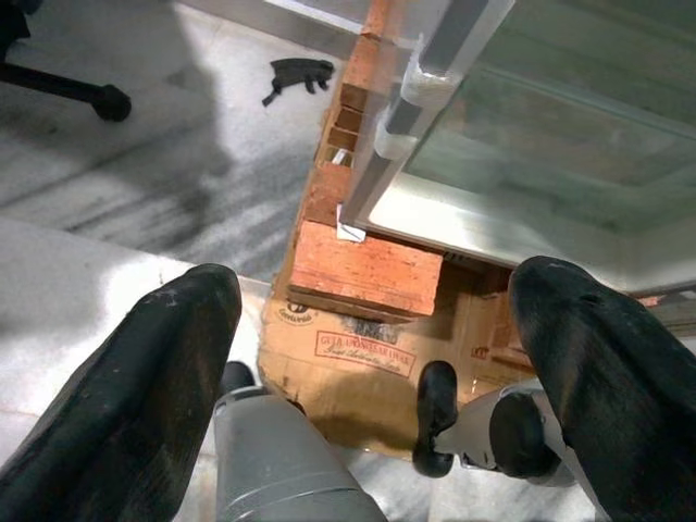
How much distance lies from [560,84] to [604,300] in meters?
0.388

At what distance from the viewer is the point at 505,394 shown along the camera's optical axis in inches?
18.57

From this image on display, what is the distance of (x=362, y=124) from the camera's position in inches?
24.10

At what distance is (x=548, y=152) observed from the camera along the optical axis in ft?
1.580

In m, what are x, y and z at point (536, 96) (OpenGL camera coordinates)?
(0.169, 0.151, -0.400)

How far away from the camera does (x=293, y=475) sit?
214 mm

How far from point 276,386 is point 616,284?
524 millimetres

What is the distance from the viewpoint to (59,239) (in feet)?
2.304

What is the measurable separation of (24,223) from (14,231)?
0.018m

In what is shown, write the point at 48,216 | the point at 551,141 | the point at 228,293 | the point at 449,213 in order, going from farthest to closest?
the point at 48,216, the point at 449,213, the point at 551,141, the point at 228,293

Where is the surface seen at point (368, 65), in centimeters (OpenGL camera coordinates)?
(2.4, 29.1, -65.2)

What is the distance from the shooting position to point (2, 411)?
632mm

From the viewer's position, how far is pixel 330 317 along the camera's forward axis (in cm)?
75.0

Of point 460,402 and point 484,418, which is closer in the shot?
point 484,418

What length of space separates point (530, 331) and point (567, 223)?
1.909 ft

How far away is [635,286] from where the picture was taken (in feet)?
1.955

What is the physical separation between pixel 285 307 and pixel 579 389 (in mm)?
683

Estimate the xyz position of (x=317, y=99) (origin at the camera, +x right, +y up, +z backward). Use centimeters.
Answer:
(-6.5, 30.7, -83.3)

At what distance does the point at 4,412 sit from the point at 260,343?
0.370 metres

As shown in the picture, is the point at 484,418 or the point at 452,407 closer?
the point at 484,418

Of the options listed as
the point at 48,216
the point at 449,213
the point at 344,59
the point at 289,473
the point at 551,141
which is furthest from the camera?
the point at 344,59

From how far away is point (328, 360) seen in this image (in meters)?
0.736

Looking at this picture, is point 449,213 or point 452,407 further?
point 452,407
